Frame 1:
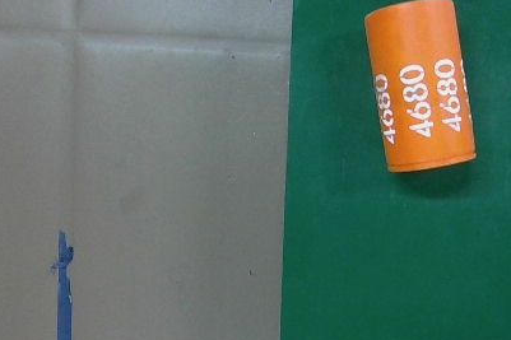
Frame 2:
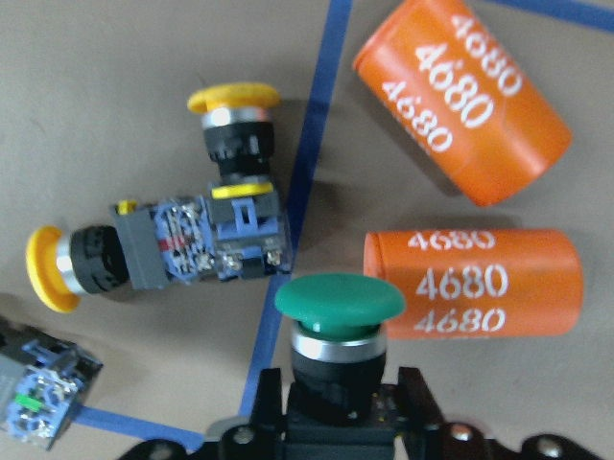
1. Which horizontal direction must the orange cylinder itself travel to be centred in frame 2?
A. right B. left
B
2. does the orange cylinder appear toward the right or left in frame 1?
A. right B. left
A
